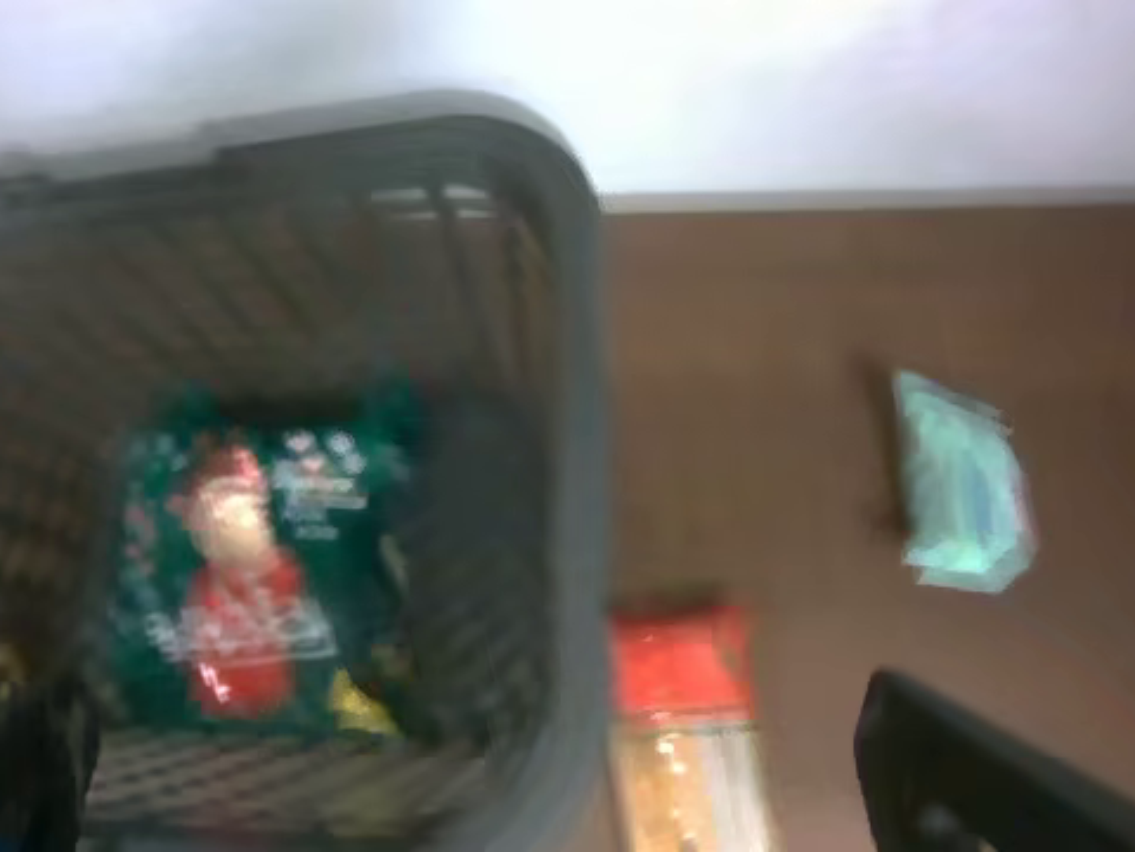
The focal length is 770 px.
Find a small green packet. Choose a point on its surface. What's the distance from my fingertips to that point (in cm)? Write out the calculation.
Where the fingertips would meet: at (476, 705), depth ≈ 9.5 cm
Small green packet: at (970, 545), depth ≈ 44.9 cm
Forward = object depth - fingertip depth = 44.9 - 9.5 = 35.4 cm
Right of the fingertips ≈ 29.1 cm
Down from the fingertips ≈ 3.7 cm
Distance = √(forward² + right² + down²) = √(35.4² + 29.1² + 3.7²) = 46.0 cm
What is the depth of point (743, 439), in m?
0.535
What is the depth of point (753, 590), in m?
0.497
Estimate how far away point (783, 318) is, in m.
0.561
